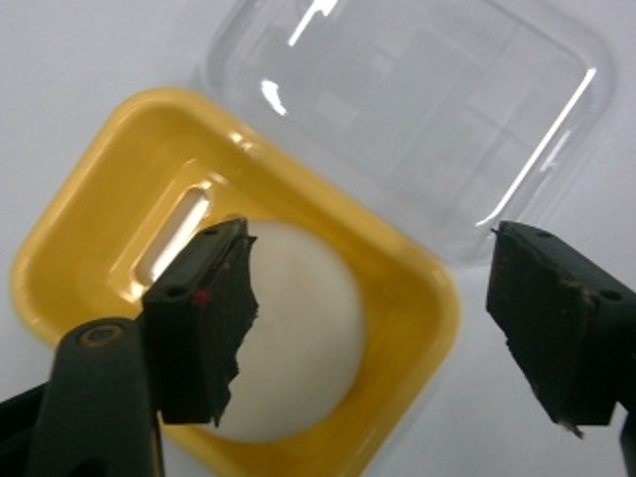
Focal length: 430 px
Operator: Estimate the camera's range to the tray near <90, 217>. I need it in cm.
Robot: 14.8 cm.
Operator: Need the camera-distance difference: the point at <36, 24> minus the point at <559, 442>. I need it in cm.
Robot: 2.7 cm.
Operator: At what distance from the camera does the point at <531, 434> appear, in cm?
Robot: 15.7 cm.
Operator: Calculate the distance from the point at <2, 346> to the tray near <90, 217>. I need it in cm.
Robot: 7.9 cm.
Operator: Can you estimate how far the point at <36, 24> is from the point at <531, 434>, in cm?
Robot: 25.7 cm.
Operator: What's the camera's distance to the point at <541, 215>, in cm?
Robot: 15.9 cm.
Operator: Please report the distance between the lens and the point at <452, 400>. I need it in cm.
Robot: 16.1 cm.
